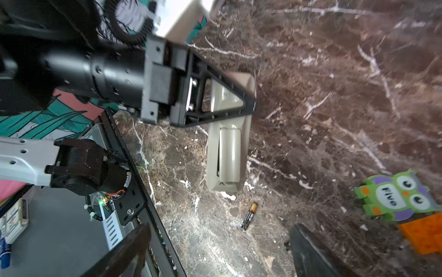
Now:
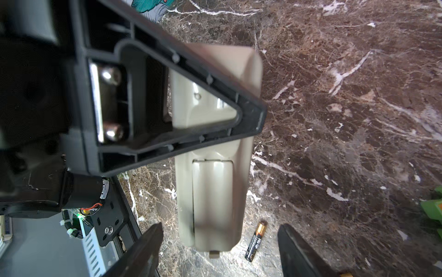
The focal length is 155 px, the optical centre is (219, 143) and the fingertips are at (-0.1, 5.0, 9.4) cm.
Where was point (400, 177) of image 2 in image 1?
[344, 173]
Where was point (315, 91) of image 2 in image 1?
[294, 115]
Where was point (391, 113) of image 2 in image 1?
[340, 133]
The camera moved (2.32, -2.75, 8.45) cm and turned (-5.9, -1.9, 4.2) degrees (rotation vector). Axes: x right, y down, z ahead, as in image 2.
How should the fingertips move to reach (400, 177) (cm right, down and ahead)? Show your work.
Same point in image 1: (344, 173)
Lens distortion: small
With the camera's turn undone = (344, 173) rotated by (5.9, 1.9, -4.2) degrees = (353, 148)
Disparity in x = 353 - 400 = -47 px
Pixels from centre = 353 - 219 = 134 px
Depth = (focal length * move right - pixels from centre * move ahead) / disparity = (155 * 2.32 - 134 * 8.45) / (-47) = (359.6 - 1132.3) / (-47) = -772.7 / (-47) = 16.4 cm
Right of the camera ≈ 19.2 cm
Down from the camera ≈ 3.3 cm
Offset = (right, down, depth) - fingertips = (19.2, 3.3, 16.4) - (-0.1, 5.0, 9.4) = (19.3, -1.7, 7.0) cm
If I closed now, would that point be between the fingertips? no
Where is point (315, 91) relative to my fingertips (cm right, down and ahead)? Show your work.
Same point in image 1: (294, 115)
Lens distortion: small
With the camera's turn undone = (294, 115) rotated by (5.9, 1.9, -4.2) degrees = (300, 92)
Disparity in x = 300 - 315 = -15 px
Pixels from centre = 300 - 219 = 81 px
Depth = (focal length * move right - pixels from centre * move ahead) / disparity = (155 * 2.32 - 81 * 8.45) / (-15) = (359.6 - 684.45) / (-15) = -324.85 / (-15) = 21.7 cm
Right of the camera ≈ 13.5 cm
Down from the camera ≈ -6.7 cm
Offset = (right, down, depth) - fingertips = (13.5, -6.7, 21.7) - (-0.1, 5.0, 9.4) = (13.6, -11.7, 12.3) cm
If I closed now, would that point be between the fingertips? no
